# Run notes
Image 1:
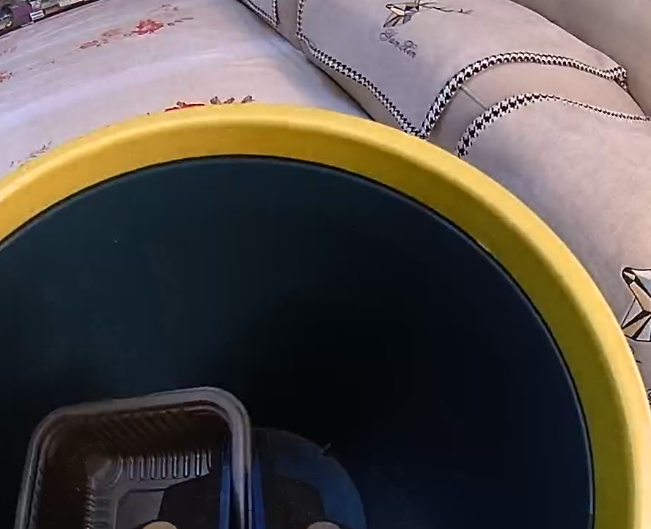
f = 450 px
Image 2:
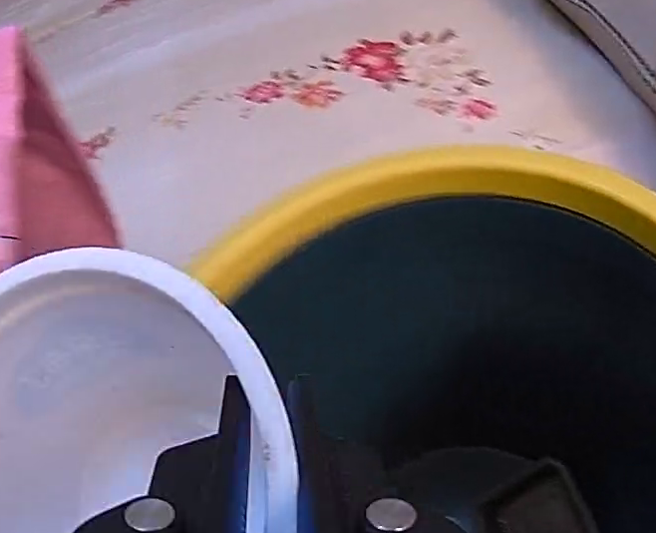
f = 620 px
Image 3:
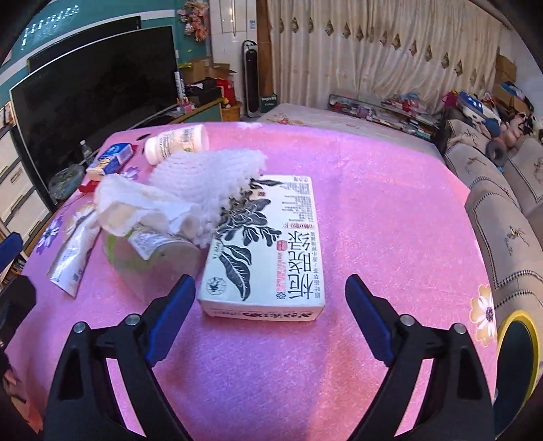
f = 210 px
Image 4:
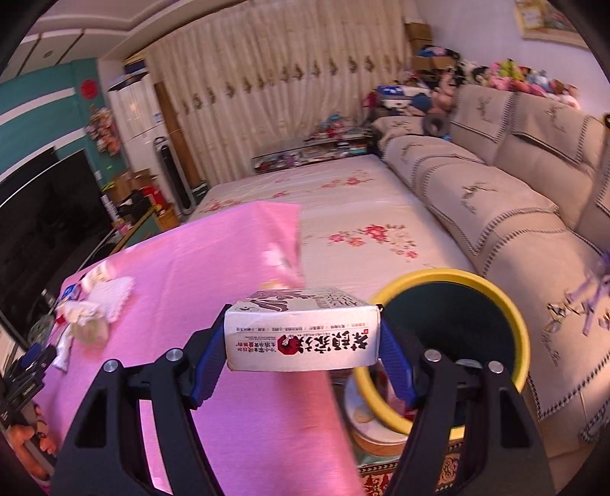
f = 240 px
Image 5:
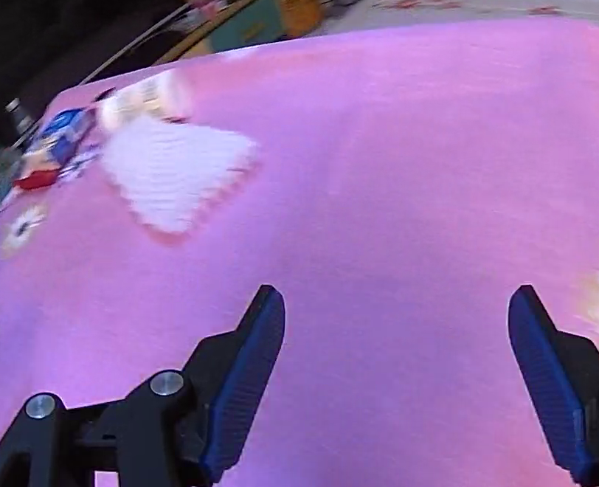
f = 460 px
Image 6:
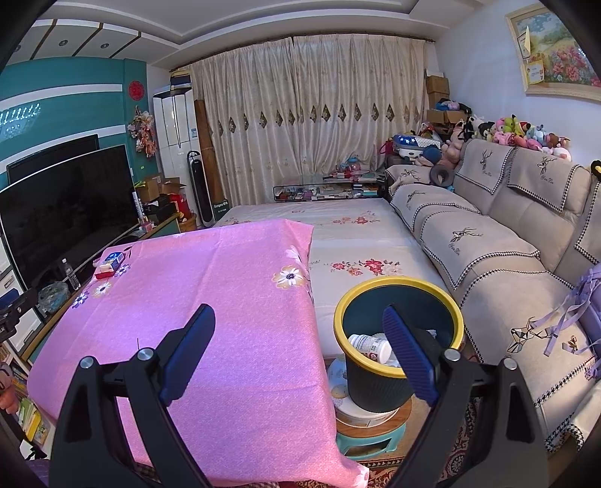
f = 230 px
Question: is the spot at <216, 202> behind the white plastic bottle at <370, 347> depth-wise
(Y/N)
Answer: Y

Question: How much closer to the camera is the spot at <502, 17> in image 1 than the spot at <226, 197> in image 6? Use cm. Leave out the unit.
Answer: 226.2

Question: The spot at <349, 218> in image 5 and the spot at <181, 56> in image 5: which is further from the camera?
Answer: spot at <181, 56> in image 5

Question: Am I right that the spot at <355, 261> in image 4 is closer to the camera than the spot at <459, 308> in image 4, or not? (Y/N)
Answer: N

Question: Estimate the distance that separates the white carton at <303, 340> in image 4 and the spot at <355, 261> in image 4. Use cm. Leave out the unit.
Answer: 97.0

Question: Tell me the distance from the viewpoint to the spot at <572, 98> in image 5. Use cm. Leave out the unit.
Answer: 22.6

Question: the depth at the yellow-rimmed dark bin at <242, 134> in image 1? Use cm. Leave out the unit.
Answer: 14.8

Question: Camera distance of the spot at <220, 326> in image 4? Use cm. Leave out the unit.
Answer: 9.7

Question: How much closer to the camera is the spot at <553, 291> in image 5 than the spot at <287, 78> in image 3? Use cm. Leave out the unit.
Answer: 200.0

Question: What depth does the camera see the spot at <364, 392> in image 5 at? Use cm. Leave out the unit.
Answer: 18.1

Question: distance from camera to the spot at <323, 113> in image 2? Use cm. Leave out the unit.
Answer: 101.6

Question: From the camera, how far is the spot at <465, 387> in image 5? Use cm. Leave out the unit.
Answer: 16.6

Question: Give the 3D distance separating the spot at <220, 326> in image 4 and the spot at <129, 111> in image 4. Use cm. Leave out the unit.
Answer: 278.8

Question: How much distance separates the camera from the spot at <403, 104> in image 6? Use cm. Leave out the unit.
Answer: 220.9

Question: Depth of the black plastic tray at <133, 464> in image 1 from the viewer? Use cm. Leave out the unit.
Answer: 12.4

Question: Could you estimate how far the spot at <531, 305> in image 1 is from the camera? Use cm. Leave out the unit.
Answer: 12.3

